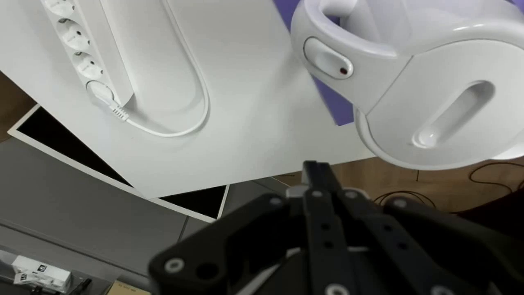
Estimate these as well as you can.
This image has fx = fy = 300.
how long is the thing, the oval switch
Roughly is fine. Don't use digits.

Four centimetres

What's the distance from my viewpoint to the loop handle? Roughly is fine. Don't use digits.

Twenty-one centimetres

